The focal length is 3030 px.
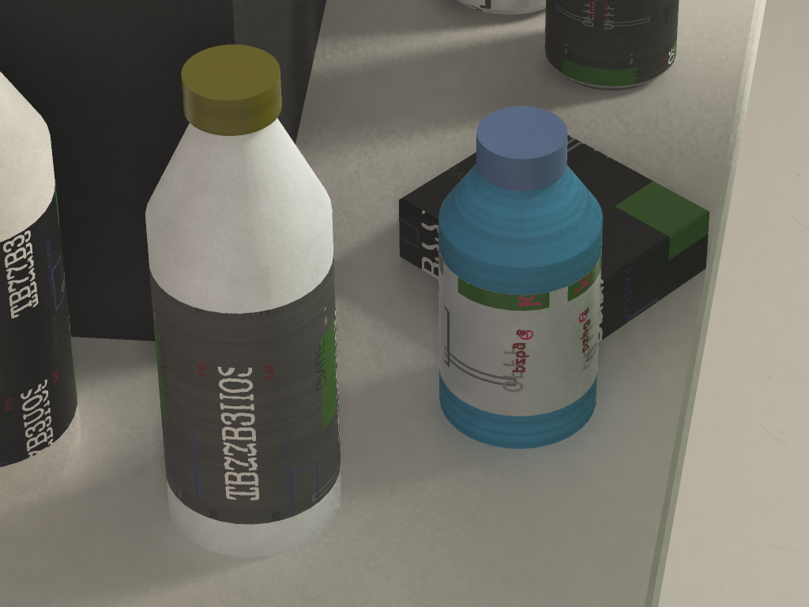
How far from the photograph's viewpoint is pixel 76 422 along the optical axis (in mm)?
1041

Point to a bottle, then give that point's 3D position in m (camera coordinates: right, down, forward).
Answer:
[244, 318], at (-0.050, 0.005, 0.939)

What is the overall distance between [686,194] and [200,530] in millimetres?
261

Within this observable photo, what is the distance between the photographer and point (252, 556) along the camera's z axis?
1003mm

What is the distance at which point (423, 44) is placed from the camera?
123.9 cm

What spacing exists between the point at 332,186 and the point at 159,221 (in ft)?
0.762

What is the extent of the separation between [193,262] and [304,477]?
0.097m

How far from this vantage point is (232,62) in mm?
921

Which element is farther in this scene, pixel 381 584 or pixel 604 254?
pixel 604 254

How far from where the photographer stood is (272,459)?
0.978 meters

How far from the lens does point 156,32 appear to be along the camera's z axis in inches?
39.65

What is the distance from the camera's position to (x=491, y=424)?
3.410 ft

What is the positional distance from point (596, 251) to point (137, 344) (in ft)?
0.596

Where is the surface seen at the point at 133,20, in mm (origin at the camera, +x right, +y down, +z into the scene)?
(-90, -94, 1005)

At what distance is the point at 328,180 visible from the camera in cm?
116.6

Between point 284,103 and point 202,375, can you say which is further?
point 284,103

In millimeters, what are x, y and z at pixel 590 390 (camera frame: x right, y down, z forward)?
(64, 30, 1047)
